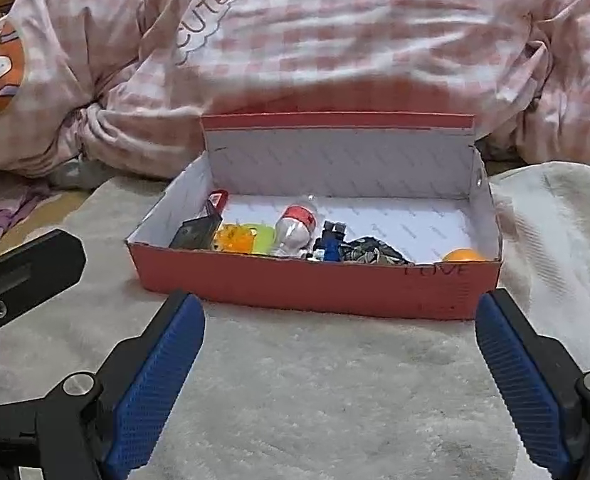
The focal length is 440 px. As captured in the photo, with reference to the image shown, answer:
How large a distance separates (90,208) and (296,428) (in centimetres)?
37.4

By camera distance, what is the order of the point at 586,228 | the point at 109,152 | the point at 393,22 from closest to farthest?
the point at 586,228
the point at 393,22
the point at 109,152

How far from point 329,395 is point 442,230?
196 mm

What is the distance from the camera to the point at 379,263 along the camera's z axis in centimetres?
29.5

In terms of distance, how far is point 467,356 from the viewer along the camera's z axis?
0.255 meters

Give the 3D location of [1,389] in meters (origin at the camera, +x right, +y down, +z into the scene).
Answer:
(-0.222, 0.120, 0.262)

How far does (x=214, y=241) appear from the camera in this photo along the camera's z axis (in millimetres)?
381

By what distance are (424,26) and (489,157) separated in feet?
0.689

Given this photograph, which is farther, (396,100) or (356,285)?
(396,100)

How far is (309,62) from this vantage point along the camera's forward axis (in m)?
0.407

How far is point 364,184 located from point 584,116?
26.9cm

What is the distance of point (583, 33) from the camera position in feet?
1.296

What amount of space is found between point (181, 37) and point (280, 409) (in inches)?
16.29

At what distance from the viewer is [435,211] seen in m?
0.402

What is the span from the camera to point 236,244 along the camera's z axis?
1.190 feet

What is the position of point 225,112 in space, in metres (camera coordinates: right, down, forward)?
(-0.075, -0.132, 0.440)

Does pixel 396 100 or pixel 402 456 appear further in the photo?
pixel 396 100

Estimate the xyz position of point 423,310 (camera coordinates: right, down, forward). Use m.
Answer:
(0.088, 0.051, 0.293)

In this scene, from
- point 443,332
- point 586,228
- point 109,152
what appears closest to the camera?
point 443,332

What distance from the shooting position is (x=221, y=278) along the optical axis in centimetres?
32.1

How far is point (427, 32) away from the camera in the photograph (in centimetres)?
38.7

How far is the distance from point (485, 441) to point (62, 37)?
0.628 m
